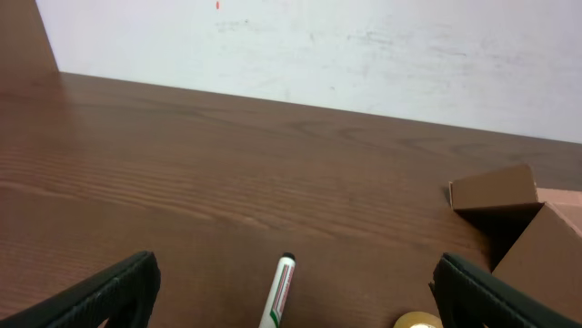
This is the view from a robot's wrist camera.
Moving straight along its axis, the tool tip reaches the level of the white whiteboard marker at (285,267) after 5in.
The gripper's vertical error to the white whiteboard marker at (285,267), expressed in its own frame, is 5in down.
